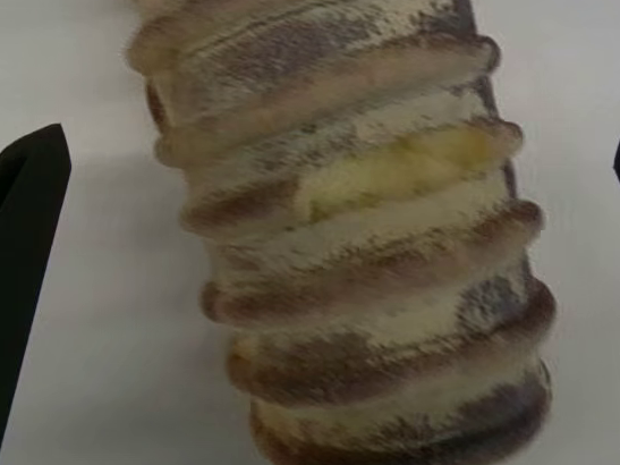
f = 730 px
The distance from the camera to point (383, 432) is five inches.
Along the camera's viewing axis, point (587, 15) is seven inches out.
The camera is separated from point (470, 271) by five inches.
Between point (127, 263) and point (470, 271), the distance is three inches.
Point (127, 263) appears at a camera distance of six inches.
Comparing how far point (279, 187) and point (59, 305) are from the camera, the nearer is point (279, 187).
